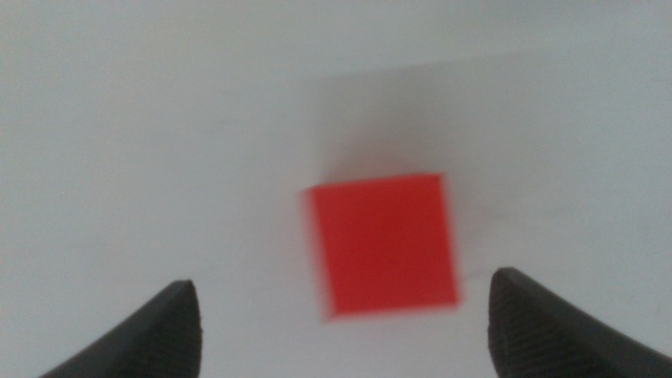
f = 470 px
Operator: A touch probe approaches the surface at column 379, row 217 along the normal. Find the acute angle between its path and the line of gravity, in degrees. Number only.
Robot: 8
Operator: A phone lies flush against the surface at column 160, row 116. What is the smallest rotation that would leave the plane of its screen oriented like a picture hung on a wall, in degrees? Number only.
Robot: 90
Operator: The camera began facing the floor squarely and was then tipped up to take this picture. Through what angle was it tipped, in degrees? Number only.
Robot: 5
